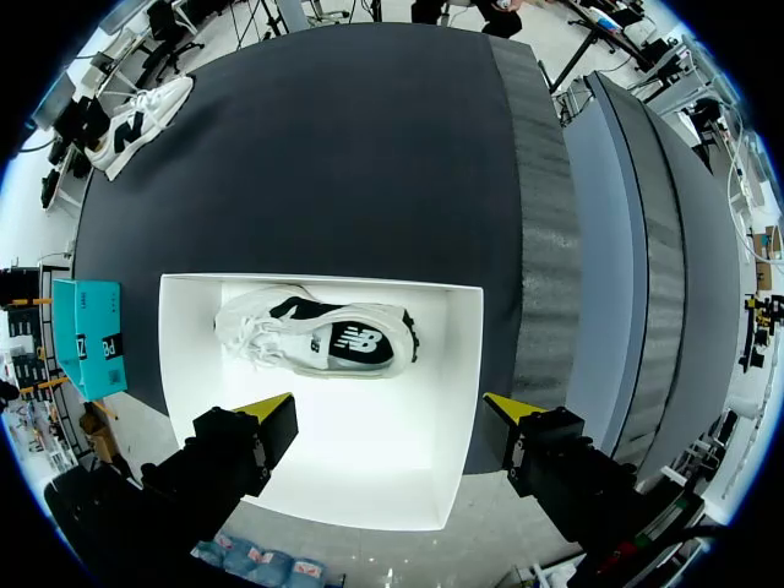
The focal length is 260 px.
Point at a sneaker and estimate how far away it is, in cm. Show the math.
Position in the image: (276, 325)
Edge pixels: (307, 375), (322, 302)
Span in pixels = sqrt((322 - 307)^2 + (375 - 302)^2) = 75 px
True span: about 9.0 cm
Depth = focal length * true span / span in pixels = 260 * 9.0 / 75 = 31.2 cm
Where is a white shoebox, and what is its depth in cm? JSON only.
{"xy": [374, 459], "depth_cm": 36.6}
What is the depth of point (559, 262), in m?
0.357
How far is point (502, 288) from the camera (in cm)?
36.0
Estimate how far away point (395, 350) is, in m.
0.281
